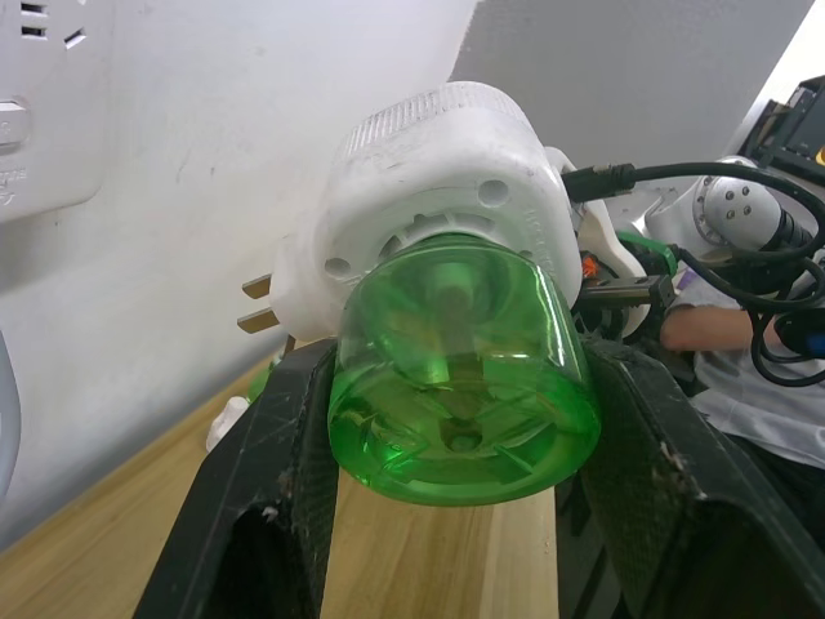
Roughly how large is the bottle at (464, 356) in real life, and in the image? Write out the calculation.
Real size ≈ 4.7 cm
Opposite edges: (464, 237), (464, 504)
Size in the image = 504 − 237 = 267 px
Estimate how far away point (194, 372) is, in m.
0.39
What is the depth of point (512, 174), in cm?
10.0
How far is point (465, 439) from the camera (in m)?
0.08
